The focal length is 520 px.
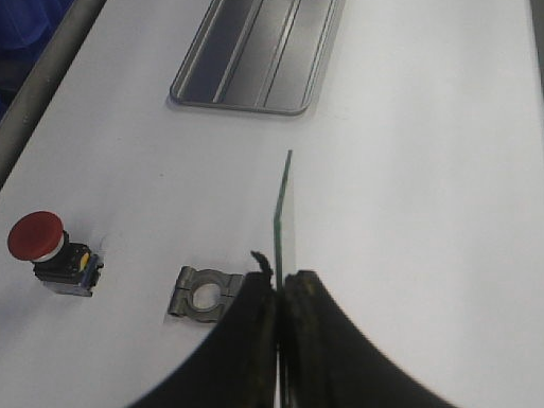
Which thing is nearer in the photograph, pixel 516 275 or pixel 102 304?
pixel 516 275

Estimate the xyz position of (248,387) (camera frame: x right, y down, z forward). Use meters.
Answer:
(-0.003, 0.025, 0.072)

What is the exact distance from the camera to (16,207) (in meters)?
0.483

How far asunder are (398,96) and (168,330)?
0.969 feet

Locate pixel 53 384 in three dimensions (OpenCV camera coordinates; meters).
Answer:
(-0.159, 0.131, 0.388)

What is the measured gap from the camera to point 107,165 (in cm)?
49.5

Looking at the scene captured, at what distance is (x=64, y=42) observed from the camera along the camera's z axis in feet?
1.891

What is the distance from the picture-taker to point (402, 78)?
0.504 m

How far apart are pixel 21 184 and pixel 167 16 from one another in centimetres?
25.6

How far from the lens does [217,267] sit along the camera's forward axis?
0.421m

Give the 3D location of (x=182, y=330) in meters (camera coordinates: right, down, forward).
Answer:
(-0.067, 0.095, 0.396)

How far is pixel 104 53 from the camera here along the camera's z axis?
1.919ft

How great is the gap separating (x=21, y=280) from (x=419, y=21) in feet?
1.497

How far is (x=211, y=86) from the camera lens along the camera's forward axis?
0.530m

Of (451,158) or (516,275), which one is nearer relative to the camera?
(516,275)

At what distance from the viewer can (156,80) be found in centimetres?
55.0

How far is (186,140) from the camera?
499mm

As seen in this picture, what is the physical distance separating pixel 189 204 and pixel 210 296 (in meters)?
0.093

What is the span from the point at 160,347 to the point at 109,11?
42.8 centimetres

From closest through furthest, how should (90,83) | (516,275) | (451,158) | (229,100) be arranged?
(516,275)
(451,158)
(229,100)
(90,83)

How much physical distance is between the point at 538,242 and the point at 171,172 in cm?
31.2

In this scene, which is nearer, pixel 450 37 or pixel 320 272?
pixel 320 272

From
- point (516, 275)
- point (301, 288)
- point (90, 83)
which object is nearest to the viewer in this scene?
point (301, 288)
